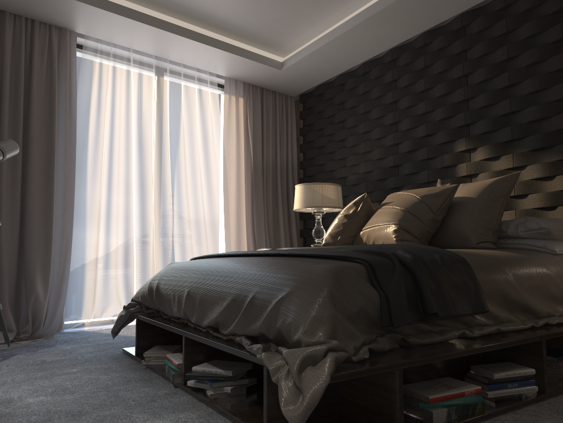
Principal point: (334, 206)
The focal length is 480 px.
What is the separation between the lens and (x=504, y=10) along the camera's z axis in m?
3.56

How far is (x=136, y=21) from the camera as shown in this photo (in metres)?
3.94

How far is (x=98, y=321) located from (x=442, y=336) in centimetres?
337

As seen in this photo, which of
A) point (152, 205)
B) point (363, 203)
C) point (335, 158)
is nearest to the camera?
point (363, 203)

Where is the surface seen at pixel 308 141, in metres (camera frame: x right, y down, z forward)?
(-0.30, -0.74, 5.56)

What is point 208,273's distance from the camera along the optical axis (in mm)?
2263

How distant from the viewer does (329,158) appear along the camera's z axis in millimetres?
5247

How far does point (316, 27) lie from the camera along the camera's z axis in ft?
14.6

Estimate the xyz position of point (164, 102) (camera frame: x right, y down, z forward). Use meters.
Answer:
(-1.64, -1.00, 4.64)

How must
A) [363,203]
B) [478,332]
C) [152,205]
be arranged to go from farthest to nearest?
[152,205] → [363,203] → [478,332]

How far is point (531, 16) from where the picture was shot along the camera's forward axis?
3.38m

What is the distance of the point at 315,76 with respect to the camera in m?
5.19

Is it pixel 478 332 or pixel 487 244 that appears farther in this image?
pixel 487 244

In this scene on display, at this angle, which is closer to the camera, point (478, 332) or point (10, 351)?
point (478, 332)

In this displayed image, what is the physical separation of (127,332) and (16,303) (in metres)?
0.81

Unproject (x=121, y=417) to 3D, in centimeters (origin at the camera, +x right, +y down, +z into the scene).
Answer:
(-80, 79, 182)

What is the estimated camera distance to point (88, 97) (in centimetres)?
417

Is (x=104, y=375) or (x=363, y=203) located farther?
(x=363, y=203)

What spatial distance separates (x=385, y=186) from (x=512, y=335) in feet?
8.60

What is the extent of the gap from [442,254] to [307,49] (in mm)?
3143

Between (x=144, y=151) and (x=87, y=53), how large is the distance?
3.10 ft

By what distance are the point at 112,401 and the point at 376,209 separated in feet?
5.92

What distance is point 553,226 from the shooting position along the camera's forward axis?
270 centimetres
